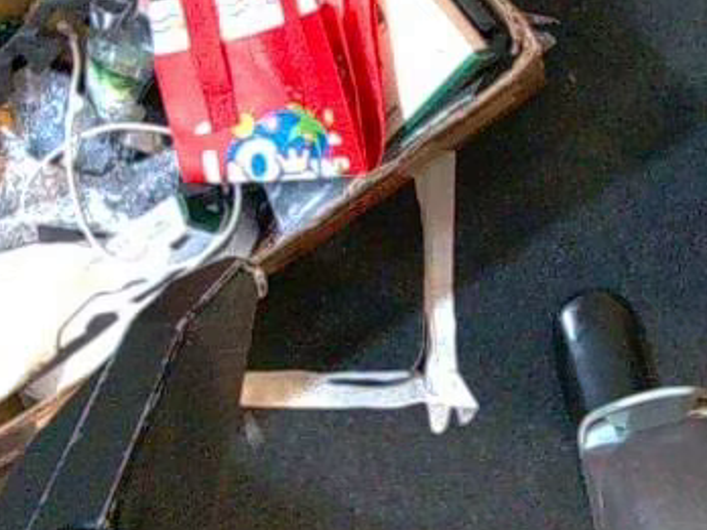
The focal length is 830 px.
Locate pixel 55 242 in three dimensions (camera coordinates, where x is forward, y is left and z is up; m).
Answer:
(0.622, 0.212, 0.018)

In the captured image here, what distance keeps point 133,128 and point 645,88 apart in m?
0.384

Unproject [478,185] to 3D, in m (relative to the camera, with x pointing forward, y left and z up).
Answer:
(0.652, -0.100, 0.064)

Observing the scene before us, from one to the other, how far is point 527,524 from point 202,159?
380 mm

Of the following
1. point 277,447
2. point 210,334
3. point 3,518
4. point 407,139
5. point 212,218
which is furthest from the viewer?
point 277,447

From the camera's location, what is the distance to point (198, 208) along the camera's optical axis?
23.34 inches

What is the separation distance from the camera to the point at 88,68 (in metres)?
0.620

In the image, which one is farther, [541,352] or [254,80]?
[541,352]

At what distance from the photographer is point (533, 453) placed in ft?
2.170

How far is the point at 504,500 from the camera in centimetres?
67.1

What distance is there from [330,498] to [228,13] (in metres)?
0.400

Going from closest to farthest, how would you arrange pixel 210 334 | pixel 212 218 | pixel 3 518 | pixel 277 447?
pixel 3 518 < pixel 210 334 < pixel 212 218 < pixel 277 447

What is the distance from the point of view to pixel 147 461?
0.076 meters

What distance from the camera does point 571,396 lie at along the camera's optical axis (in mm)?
628

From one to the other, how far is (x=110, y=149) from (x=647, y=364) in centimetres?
42.8

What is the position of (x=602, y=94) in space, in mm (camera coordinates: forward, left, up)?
(620, -194, 133)

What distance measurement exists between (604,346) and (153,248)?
338mm

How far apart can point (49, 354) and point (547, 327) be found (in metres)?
0.363

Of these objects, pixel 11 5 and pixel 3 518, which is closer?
pixel 3 518

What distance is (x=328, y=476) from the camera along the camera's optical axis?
711mm

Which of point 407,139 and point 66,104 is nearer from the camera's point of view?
point 407,139

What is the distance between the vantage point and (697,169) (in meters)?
0.606

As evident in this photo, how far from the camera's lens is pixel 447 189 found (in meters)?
0.657
